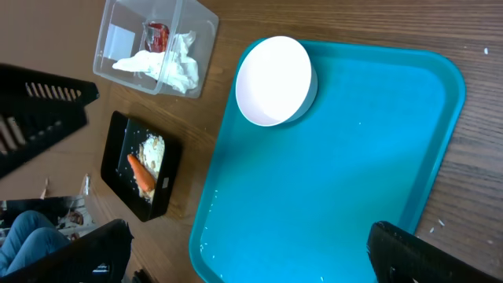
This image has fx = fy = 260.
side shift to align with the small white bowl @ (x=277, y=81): Right 3.8 cm
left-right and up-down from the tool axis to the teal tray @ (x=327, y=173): Right 9.9 cm, then down 10.3 cm
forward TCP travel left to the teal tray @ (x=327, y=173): 20.8 cm
